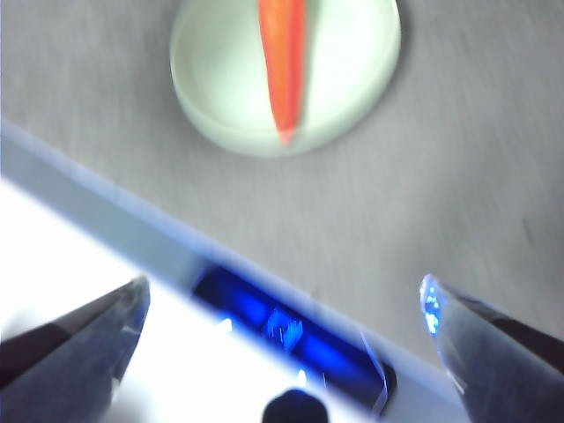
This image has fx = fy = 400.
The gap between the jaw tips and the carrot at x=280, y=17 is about 11.1 in.
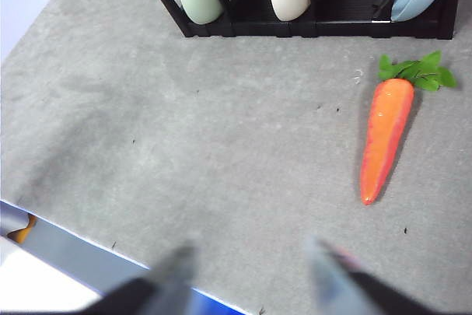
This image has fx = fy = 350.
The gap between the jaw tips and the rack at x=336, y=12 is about 17.4 in.
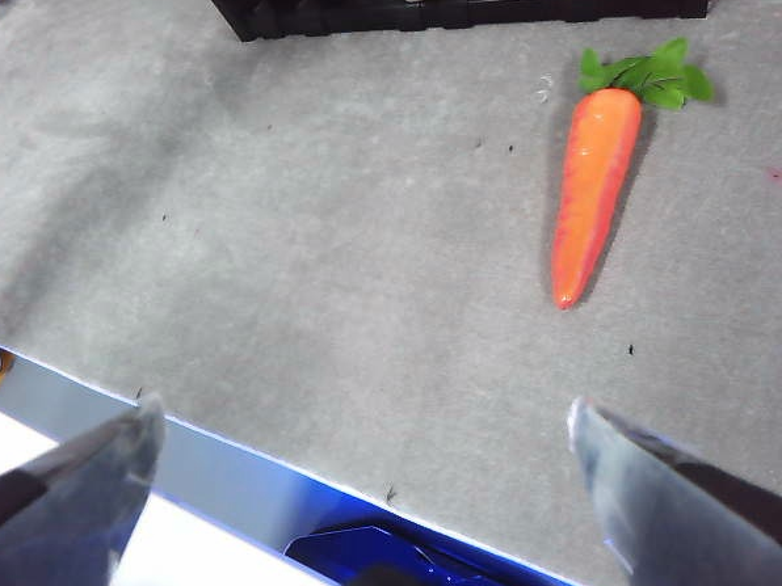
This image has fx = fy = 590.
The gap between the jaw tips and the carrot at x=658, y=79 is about 13.4 in.
